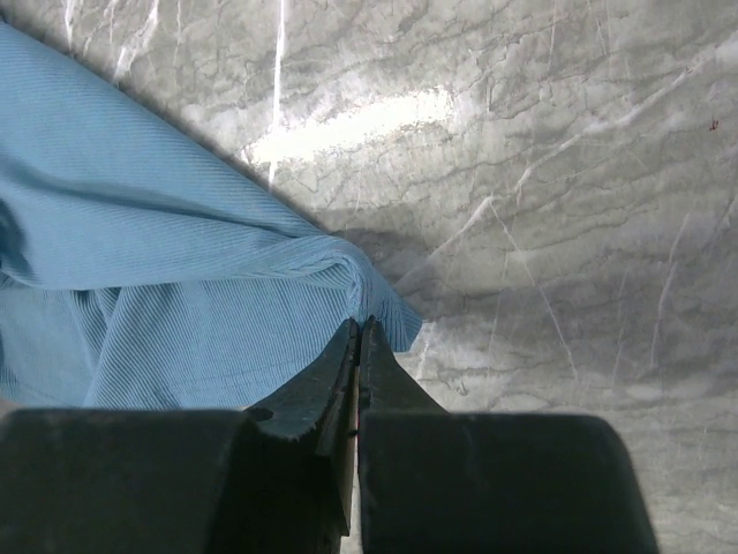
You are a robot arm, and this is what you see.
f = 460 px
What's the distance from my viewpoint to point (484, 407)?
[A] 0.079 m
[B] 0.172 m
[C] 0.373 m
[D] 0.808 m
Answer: B
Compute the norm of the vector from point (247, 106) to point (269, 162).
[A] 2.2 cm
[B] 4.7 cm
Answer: A
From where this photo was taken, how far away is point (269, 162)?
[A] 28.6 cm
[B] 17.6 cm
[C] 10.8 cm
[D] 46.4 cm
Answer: B
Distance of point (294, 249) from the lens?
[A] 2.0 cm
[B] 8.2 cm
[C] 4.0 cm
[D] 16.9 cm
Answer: D
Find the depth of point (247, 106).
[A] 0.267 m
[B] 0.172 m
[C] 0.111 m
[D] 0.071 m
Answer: B
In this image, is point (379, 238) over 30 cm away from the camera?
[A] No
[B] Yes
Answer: A
